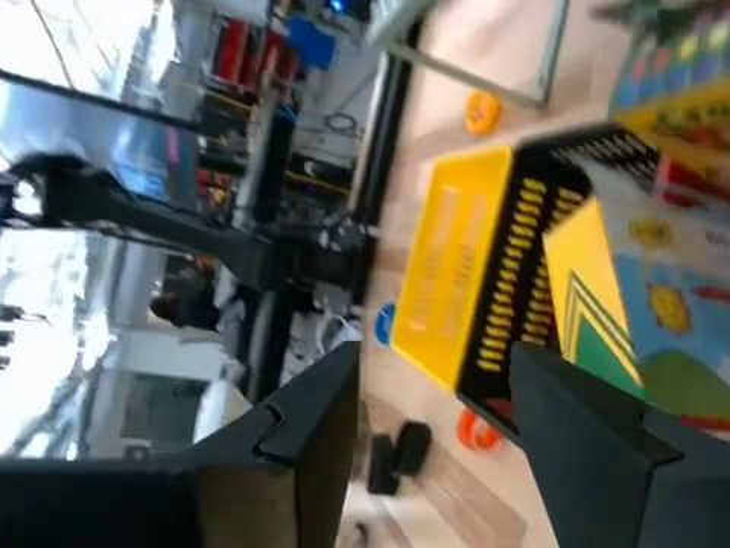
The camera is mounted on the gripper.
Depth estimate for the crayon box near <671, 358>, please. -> Around 13.5 centimeters.
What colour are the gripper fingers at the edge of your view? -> Dark grey or black
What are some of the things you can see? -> Boxes, orange rings, a blue round item, small black objects and gripper fingers
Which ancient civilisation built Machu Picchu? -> Machu Picchu was built by the Inca in the 15th century.
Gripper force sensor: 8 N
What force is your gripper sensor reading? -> My gripper force sensor is reading 8 N.
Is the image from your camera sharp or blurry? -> It is rather blurry, especially in the background.
